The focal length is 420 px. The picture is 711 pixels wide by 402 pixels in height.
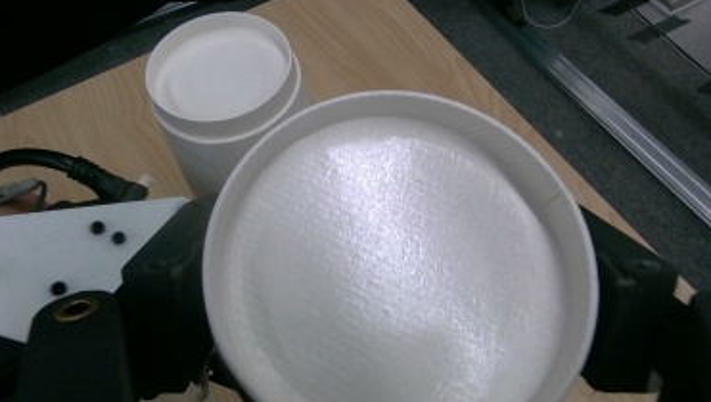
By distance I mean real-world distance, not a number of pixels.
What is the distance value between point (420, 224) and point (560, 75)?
1442 mm

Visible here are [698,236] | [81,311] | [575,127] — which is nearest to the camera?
[81,311]

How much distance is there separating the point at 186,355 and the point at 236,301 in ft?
0.041

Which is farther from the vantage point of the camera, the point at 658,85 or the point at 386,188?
the point at 658,85

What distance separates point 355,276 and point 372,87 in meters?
0.420

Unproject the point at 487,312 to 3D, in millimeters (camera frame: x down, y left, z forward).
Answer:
(20, -23, 75)

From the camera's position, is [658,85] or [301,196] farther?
[658,85]

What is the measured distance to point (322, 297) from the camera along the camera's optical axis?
0.074 meters

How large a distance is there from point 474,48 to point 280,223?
1.442 meters

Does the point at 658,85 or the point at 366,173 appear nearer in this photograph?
the point at 366,173

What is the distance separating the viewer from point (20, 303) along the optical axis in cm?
11.7

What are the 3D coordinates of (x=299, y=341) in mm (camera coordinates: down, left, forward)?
(24, 10, 72)

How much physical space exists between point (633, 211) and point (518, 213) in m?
1.263

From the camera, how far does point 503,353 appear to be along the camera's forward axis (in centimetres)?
7.2

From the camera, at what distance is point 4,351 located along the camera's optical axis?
0.509 feet

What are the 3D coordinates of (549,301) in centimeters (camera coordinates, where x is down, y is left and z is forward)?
(1.8, -3.4, 7.5)

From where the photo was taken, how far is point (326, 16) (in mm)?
519

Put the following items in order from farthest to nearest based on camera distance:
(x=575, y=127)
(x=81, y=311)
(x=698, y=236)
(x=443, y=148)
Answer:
(x=575, y=127) > (x=698, y=236) > (x=443, y=148) > (x=81, y=311)

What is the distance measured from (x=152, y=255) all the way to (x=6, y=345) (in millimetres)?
138

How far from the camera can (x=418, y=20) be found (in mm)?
517

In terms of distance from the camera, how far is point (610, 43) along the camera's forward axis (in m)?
1.375

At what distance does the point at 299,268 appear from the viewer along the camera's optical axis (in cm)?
7.6

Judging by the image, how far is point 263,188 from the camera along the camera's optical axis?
0.080 metres
